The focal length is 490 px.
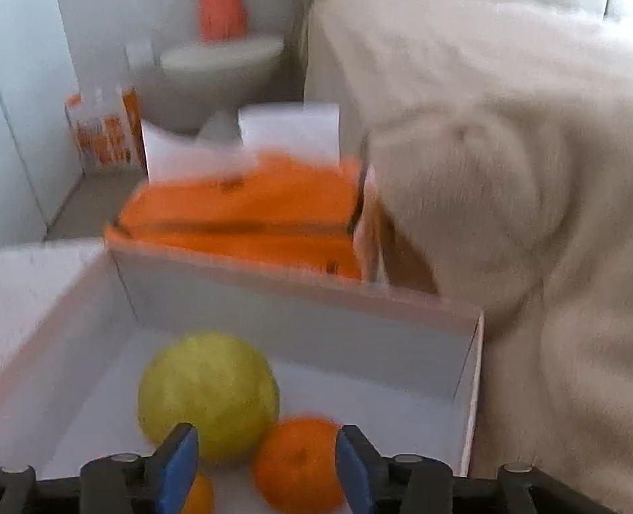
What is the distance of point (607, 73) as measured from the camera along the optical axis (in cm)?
67.4

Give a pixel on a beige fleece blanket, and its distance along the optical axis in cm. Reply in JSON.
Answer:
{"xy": [595, 281], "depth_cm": 17.2}

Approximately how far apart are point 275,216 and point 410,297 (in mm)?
85

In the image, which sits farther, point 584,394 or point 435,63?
point 435,63

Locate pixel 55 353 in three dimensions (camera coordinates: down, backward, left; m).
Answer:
(0.045, -0.218, 0.128)

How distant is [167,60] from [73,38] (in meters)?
0.432

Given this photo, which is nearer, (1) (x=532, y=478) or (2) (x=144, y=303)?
(1) (x=532, y=478)

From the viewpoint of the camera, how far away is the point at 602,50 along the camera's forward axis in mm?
807

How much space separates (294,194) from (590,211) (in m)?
0.144

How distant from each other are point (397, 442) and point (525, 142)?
0.489 feet

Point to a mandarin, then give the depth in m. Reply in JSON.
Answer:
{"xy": [299, 464], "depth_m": 0.183}

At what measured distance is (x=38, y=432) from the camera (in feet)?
0.680

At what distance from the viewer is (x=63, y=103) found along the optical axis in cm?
139.4

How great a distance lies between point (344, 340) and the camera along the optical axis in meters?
0.236

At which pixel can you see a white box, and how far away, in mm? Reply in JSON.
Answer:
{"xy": [304, 323], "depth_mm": 237}

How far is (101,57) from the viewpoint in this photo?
4.764 feet

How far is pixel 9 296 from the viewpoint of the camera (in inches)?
12.53

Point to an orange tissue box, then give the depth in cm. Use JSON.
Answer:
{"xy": [246, 222], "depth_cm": 25.7}

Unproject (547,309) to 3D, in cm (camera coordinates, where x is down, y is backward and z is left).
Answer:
(1.9, -19.2, -9.7)

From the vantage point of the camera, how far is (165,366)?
19.9 cm

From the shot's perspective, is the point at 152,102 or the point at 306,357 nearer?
the point at 306,357
